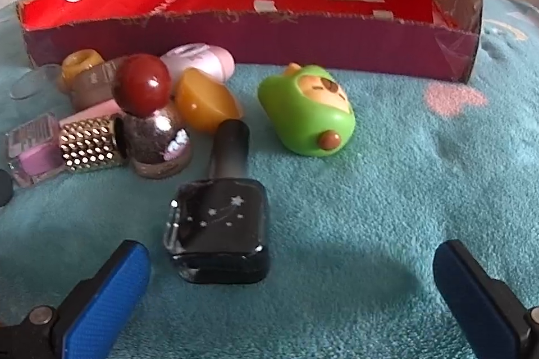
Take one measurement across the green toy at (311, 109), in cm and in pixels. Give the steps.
Physical span ≈ 3.7 cm
Edge pixels: (274, 130), (344, 92)
Span in the image = √((344 − 274)² + (130 − 92)²) = 80 px
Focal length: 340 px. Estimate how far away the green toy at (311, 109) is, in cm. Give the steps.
Depth = focal length × physical span / span in the image = 340 × 3.7 / 80 = 15.7 cm
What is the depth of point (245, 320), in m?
0.10
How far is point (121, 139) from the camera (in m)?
0.15
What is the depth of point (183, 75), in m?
0.16
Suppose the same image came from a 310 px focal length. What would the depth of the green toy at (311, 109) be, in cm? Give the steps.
Depth = focal length × physical span / span in the image = 310 × 3.7 / 80 = 14.3 cm
